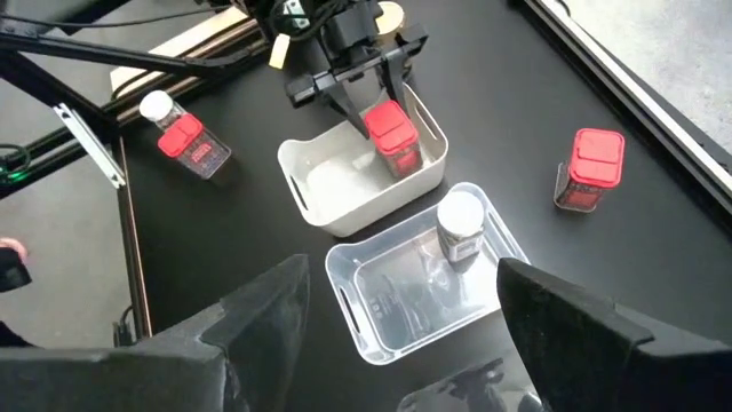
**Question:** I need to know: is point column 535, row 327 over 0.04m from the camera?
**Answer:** Yes.

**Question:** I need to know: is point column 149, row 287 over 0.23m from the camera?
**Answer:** Yes.

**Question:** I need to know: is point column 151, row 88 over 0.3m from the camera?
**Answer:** Yes.

